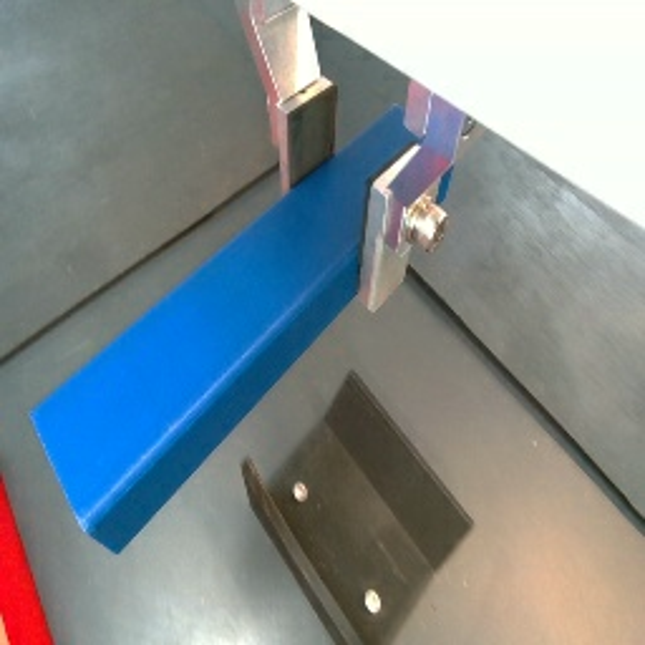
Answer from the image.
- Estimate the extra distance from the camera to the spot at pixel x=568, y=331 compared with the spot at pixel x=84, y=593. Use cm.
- 6.0 centimetres
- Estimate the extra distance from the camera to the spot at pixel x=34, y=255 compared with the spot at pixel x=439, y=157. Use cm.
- 22.1 centimetres
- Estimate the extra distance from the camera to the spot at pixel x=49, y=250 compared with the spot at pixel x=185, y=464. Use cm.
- 22.7 centimetres
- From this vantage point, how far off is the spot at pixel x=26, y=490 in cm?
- 29.5 centimetres
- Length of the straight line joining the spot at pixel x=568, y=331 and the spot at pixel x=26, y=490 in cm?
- 44.3 centimetres
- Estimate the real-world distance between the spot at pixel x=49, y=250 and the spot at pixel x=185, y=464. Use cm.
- 30.8 centimetres
